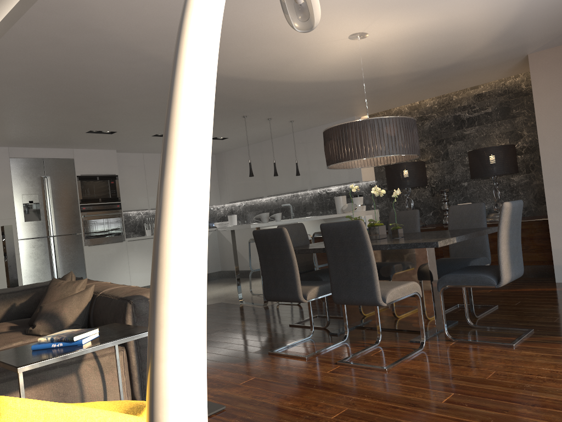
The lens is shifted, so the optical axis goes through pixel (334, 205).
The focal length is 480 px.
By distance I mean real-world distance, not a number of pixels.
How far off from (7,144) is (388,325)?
5.99 m

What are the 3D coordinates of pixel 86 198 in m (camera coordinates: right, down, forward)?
(-3.94, -0.13, 7.70)

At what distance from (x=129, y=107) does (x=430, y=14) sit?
359 cm

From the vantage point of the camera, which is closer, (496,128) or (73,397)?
(73,397)

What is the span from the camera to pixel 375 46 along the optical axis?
14.6 ft

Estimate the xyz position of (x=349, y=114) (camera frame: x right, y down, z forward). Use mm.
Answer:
(234, -1407, 7379)

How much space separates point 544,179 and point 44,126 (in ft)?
19.5

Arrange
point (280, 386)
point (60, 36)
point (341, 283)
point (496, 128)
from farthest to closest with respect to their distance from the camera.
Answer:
point (496, 128) → point (60, 36) → point (341, 283) → point (280, 386)

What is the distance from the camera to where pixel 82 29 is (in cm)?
338

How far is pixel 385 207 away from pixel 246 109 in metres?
2.77

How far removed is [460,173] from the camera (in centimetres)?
690

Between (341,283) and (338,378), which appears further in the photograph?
(341,283)

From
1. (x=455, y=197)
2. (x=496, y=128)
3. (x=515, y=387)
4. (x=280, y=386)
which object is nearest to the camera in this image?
(x=515, y=387)

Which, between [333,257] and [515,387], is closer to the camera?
[515,387]

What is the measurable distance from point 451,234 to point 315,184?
4.74 metres

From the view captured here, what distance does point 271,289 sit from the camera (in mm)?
3672

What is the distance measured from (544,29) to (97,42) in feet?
12.7

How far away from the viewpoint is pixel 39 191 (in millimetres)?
7172

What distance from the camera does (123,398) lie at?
8.65 feet

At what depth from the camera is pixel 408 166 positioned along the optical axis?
268 inches

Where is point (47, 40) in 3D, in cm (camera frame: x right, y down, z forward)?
(-208, -120, 350)

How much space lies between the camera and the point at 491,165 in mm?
5982

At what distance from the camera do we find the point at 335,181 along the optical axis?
313 inches
